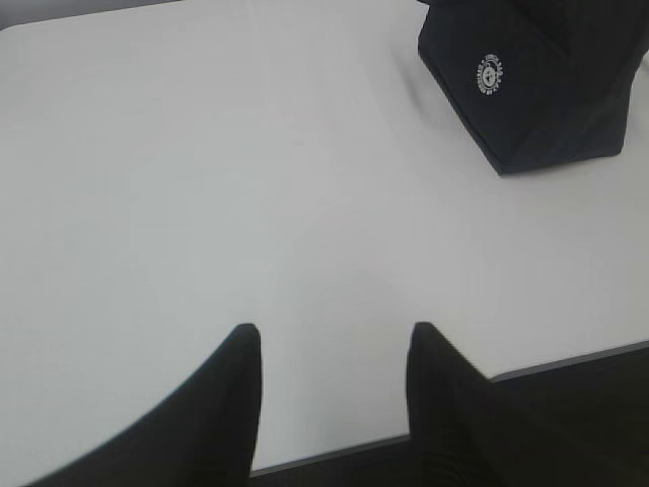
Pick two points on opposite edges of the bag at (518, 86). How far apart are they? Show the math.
Actual size: about 17.3 cm
Edges: (441, 86), (630, 86)
Apparent size = 630 - 441 = 189 px
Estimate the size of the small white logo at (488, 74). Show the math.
Actual size: about 3.4 cm
Edges: (483, 94), (495, 55)
Apparent size = sqrt((495 - 483)^2 + (94 - 55)^2) = 41 px
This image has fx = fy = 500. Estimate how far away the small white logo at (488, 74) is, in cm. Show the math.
Distance from the camera = focal length * actual size / apparent size = 500 * 3.4 / 41 = 41.5 cm
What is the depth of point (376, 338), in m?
0.365
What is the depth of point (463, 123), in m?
0.492
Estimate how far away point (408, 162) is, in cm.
46.9
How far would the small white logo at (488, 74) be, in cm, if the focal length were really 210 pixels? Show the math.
Distance from the camera = focal length * actual size / apparent size = 210 * 3.4 / 41 = 17.4 cm
